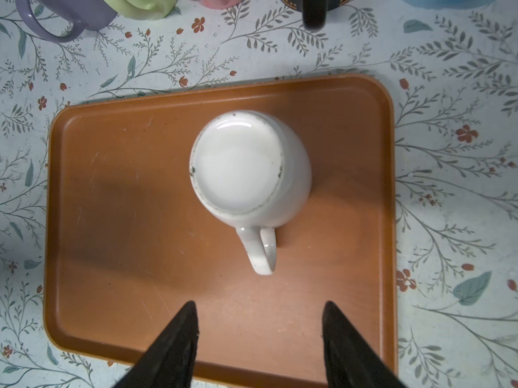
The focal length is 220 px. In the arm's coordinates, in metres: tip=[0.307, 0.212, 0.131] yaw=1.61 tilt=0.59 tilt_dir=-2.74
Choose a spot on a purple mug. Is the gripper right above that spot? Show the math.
Purple mug: at (91, 15)
Going straight down, the gripper lands at: (286, 255)
Error right in the image ≈ -0.216 m
Error up in the image ≈ 0.250 m
Image right, in the arm's axes = (cos(yaw), sin(yaw)) = (cos(1.61), sin(1.61)) = (-0.039, 0.999)
Image up, in the arm's axes = (-sin(yaw), cos(yaw)) = (-0.999, -0.039)
Move = error right × image right + error up × image up = -0.216 × (-0.039, 0.999) + 0.250 × (-0.999, -0.039) = (-0.241, -0.226) m
Goal = tip + move = (0.307, 0.212) + (-0.241, -0.226) = (0.066, -0.014) m
Length of the move = √((-0.241)² + (-0.226)²) = 0.330 m
Lined up (within 0.02 m)? 0.330 ≥ 0.02, so no
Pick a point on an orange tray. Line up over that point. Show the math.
Orange tray: at (140, 251)
Going straight down, the gripper lands at: (286, 255)
Error right in the image ≈ -0.162 m
Error up in the image ≈ -0.002 m
Image right, in the arm's axes = (cos(yaw), sin(yaw)) = (cos(1.61), sin(1.61)) = (-0.039, 0.999)
Image up, in the arm's axes = (-sin(yaw), cos(yaw)) = (-0.999, -0.039)
Move = error right × image right + error up × image up = -0.162 × (-0.039, 0.999) + (-0.002) × (-0.999, -0.039) = (0.008, -0.162) m
Goal = tip + move = (0.307, 0.212) + (0.008, -0.162) = (0.315, 0.050) m
Length of the move = √(0.008² + (-0.162)²) = 0.162 m
Lined up to begin with (within 0.02 m)? 0.162 ≥ 0.02, so no
